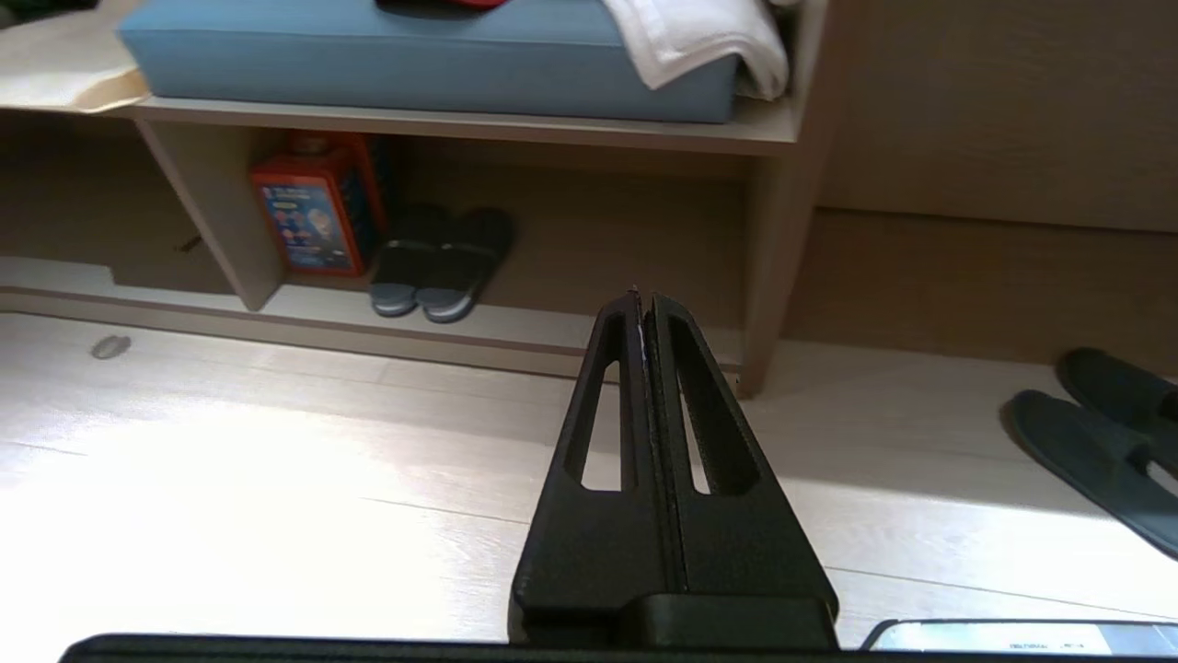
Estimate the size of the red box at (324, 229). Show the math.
True size ~ 20.1 cm
Opposite edges: (298, 155), (340, 275)
Apparent size = sqrt((340 - 298)**2 + (275 - 155)**2) = 127 px
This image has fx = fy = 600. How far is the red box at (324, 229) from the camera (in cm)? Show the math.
Depth = focal length * true size / apparent size = 600 * 20.1 / 127 = 95.0 cm
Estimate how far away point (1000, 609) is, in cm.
68.5
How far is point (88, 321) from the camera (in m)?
1.081
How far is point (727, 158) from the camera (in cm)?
115.8
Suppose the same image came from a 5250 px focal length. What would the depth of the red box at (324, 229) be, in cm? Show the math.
Depth = focal length * true size / apparent size = 5250 * 20.1 / 127 = 830.9 cm
